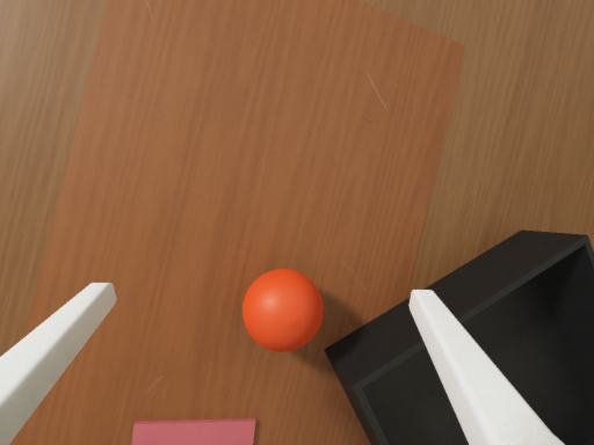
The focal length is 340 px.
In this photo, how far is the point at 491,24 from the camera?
231 mm

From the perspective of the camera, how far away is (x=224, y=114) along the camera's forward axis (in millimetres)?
193

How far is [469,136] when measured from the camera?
0.231m

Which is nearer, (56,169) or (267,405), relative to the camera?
(56,169)

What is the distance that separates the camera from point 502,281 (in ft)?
0.642

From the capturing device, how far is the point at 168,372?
19.2cm

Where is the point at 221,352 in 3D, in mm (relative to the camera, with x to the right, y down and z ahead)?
(-44, 75, 198)

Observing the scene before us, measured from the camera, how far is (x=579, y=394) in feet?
0.854

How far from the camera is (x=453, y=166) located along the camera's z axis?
229 millimetres

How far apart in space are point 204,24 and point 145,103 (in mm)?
54

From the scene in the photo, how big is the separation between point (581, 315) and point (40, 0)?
36.3cm

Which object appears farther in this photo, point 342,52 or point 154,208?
point 342,52

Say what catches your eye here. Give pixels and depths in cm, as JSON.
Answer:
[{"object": "tray", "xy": [509, 330], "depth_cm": 24.2}, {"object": "ball", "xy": [282, 309], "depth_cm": 16.3}]

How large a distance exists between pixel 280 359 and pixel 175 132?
0.144m

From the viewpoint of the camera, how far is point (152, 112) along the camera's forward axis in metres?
0.184

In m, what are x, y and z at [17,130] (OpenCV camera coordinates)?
(-0.138, -0.046, 0.170)

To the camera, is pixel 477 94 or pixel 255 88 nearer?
pixel 255 88

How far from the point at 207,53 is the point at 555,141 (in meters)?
0.246
